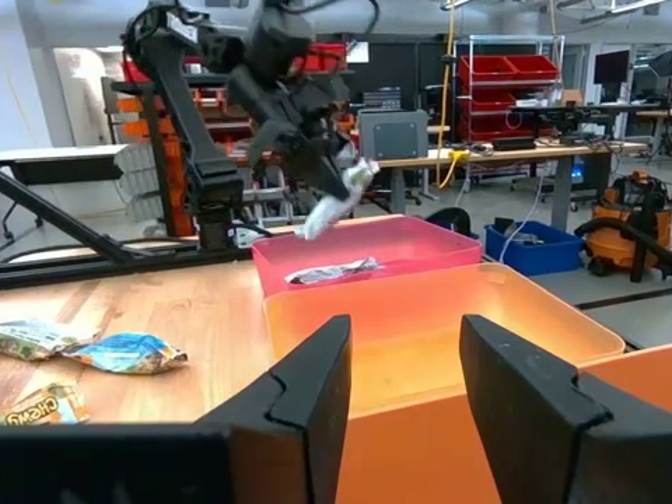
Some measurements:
Next: point (174, 123) or point (626, 301), which is closer to the camera?
It's point (174, 123).
Report the depth value at point (56, 90). Roughly is fine.
Roughly 4.3 m.
Need to know the nearer one: point (594, 287) or point (574, 324).
Point (574, 324) is in front.
Which lies at the greater depth: point (553, 462) or point (651, 73)?
It would be point (651, 73).
need distance point (174, 123) to point (56, 90)
Roughly is fine.
Straight line: 4.5 m.
